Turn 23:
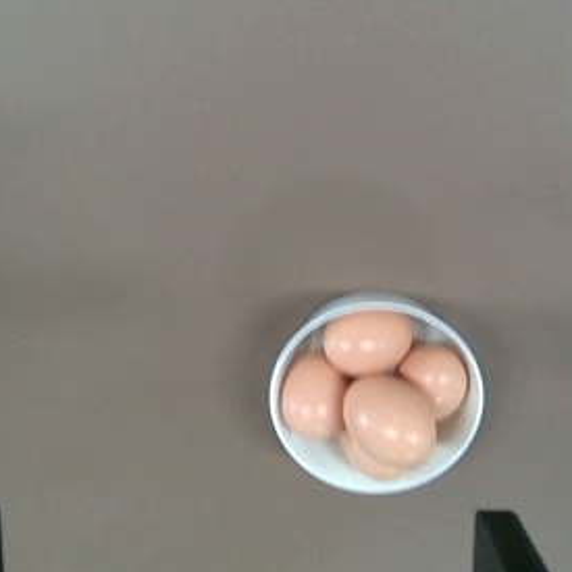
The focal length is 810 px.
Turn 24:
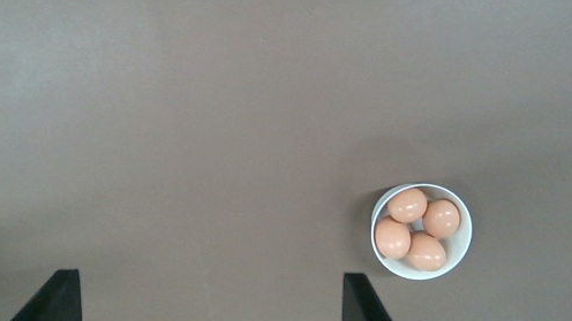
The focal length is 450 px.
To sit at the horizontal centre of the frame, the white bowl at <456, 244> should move left.
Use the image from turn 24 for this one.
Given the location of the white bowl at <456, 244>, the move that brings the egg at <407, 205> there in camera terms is 0.066 m to the right, 0.051 m down and 0.020 m forward.
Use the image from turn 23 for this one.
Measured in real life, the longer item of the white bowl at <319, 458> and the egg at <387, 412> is the white bowl.
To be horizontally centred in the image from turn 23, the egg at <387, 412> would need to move left.
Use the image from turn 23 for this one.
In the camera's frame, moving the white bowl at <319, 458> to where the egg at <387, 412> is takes 0.035 m to the right, 0.036 m up and 0.043 m back.
